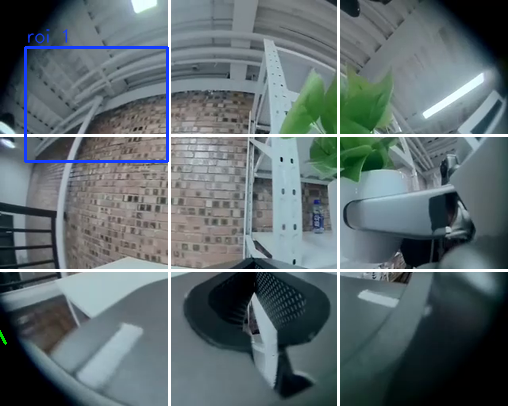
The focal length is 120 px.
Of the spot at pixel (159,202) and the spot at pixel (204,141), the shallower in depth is the spot at pixel (159,202).
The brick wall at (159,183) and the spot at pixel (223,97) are 0.984 metres apart.
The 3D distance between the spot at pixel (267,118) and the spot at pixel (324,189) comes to 0.747 metres.
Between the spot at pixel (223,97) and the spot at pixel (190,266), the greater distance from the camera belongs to the spot at pixel (223,97).
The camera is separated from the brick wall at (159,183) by 0.737 metres.
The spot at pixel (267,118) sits 0.807 metres from the camera.
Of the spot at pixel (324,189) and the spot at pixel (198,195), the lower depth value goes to the spot at pixel (198,195).
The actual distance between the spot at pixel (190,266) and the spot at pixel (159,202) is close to 0.493 metres.
